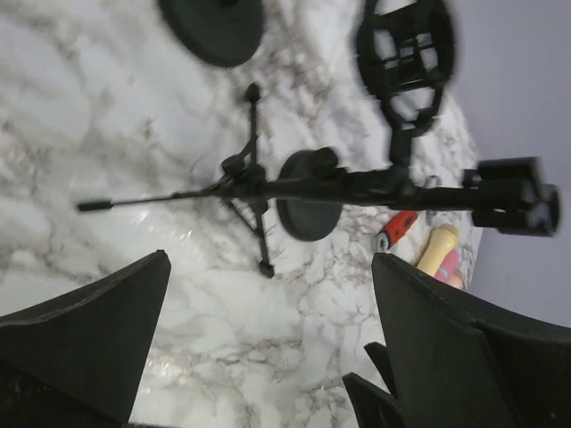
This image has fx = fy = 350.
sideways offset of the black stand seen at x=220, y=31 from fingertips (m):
left 0.053
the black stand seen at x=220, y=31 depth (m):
0.305
